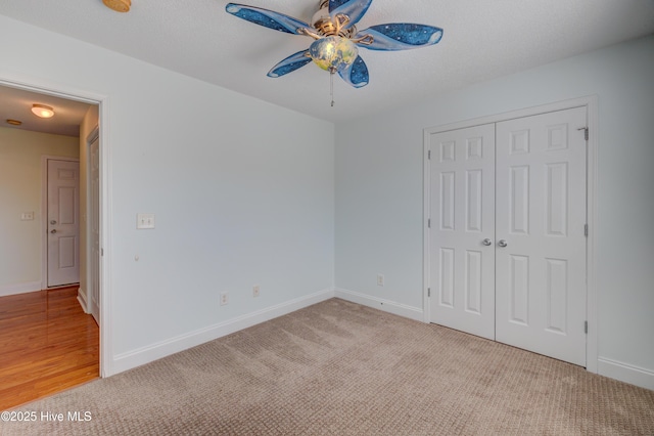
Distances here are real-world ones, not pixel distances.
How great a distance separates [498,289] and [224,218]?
8.84 ft

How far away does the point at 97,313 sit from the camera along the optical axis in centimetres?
333

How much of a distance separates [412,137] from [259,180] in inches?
69.5

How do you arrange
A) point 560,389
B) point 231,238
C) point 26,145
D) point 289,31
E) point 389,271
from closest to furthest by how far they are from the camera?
point 289,31 → point 560,389 → point 231,238 → point 389,271 → point 26,145

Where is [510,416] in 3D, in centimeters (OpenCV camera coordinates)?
(112, 120, 178)

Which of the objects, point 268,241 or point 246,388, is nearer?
point 246,388

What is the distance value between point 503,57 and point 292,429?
2965 millimetres

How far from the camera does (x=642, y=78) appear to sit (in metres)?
2.03

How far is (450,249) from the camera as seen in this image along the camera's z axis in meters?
3.01

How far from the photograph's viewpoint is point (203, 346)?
266cm

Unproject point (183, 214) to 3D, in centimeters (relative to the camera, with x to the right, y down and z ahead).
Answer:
(-129, -3, 262)

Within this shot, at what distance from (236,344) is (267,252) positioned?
996mm

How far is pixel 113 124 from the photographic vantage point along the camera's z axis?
2.24 meters

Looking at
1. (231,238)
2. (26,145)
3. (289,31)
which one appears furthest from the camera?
(26,145)

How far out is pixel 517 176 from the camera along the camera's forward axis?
2.56 metres

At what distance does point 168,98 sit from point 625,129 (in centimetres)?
356

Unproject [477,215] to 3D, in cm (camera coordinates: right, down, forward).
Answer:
(145, -2, 281)

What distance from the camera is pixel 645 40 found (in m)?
2.02

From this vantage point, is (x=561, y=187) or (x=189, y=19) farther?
(x=561, y=187)

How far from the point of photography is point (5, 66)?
5.95 ft

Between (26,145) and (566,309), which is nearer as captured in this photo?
(566,309)

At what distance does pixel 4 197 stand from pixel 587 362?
23.3 feet

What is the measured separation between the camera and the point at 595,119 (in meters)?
2.21
